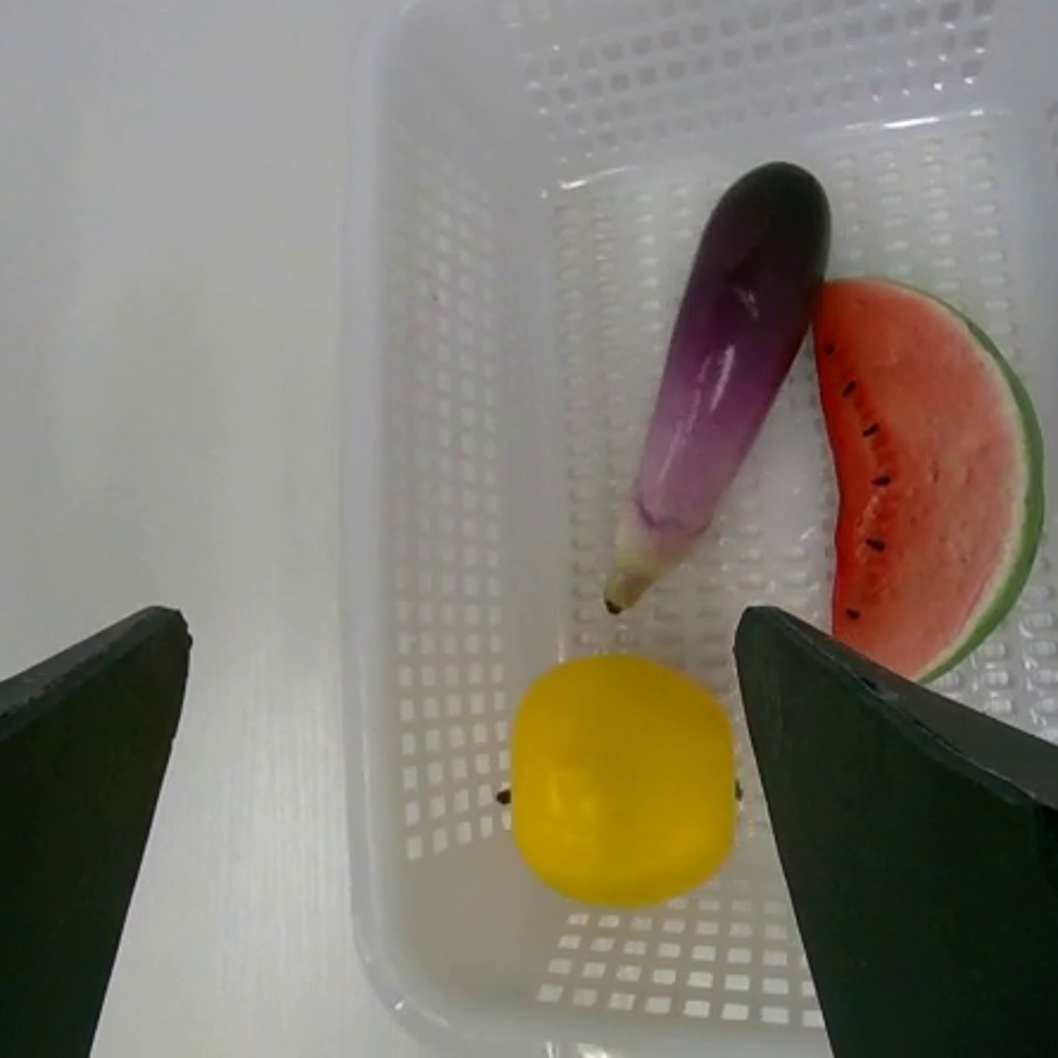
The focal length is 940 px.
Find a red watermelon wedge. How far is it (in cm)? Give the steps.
Position in the image: (923, 476)
Opposite edges: (922, 293), (945, 672)
Apparent span = √((945 - 922)² + (672 - 293)²) = 380 px
True span ≈ 12.6 cm
Distance = focal length · true span / apparent span = 940 · 12.6 / 380 = 31.2 cm
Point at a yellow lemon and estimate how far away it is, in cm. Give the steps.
Position in the image: (624, 778)
Opposite edges: (625, 655), (625, 907)
Apparent span = 907 - 655 = 252 px
True span ≈ 7.9 cm
Distance = focal length · true span / apparent span = 940 · 7.9 / 252 = 29.5 cm
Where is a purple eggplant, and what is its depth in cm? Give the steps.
Position in the image: (721, 369)
Opposite edges: (667, 568), (791, 164)
Apparent span = √((791 - 667)² + (568 - 164)²) = 423 px
True span ≈ 15.1 cm
Distance = focal length · true span / apparent span = 940 · 15.1 / 423 = 33.6 cm
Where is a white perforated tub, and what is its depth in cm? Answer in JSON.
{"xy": [483, 203], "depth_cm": 36.0}
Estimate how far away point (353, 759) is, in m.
0.282
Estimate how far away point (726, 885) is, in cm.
32.4
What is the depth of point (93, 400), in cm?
46.2
